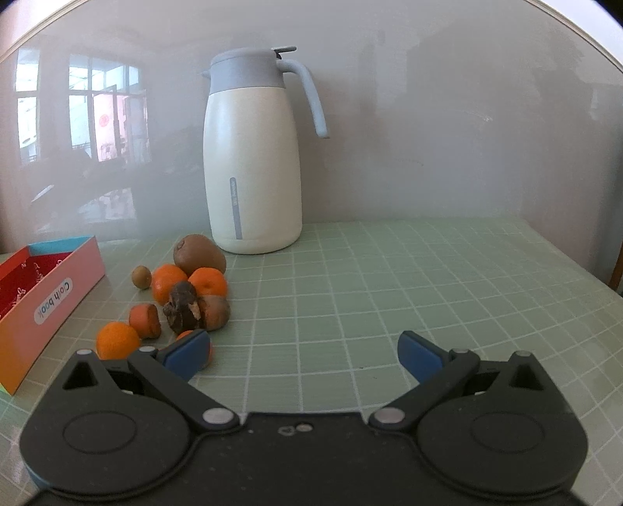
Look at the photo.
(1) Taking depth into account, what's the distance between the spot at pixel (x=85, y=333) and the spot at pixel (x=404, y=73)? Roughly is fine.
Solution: 22 inches
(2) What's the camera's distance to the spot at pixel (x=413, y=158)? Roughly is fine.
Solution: 17 inches
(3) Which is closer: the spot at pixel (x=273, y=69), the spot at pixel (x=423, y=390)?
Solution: the spot at pixel (x=423, y=390)
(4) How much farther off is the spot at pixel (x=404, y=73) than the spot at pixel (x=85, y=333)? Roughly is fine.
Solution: 6 inches
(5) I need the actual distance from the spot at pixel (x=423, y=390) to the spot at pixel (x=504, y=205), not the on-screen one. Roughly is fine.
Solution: 22 inches
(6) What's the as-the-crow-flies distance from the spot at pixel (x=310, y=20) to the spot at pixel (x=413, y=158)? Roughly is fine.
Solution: 11 inches
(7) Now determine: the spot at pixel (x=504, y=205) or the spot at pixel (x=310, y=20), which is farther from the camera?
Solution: the spot at pixel (x=504, y=205)
